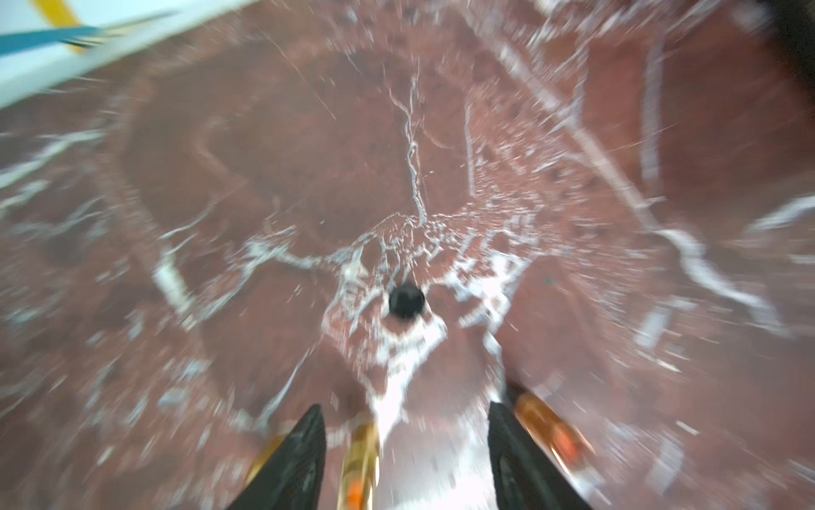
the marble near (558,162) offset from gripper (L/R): right: 12 centimeters
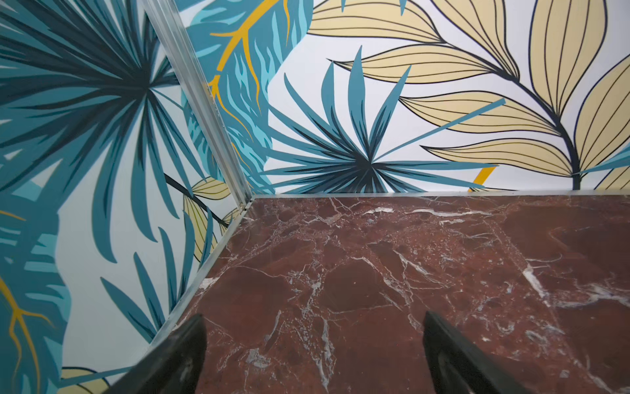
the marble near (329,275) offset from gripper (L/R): right: 2 centimeters
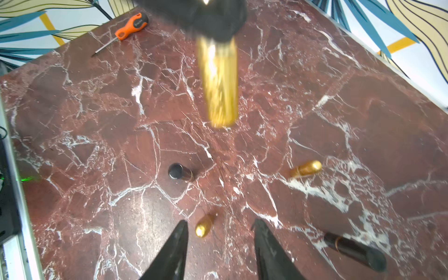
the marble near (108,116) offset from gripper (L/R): left: 23 centimeters
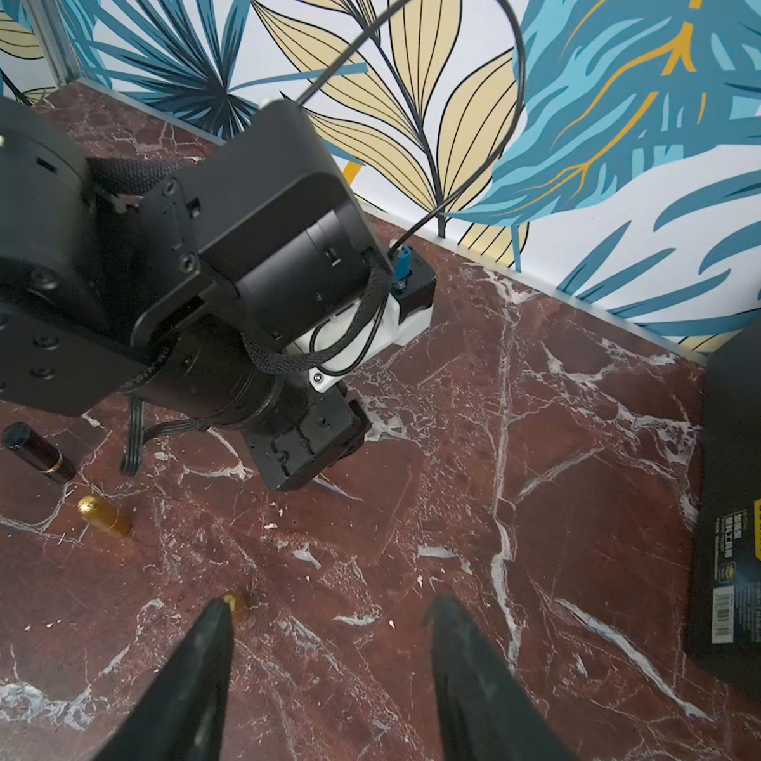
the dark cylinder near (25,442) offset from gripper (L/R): left: 22 centimeters
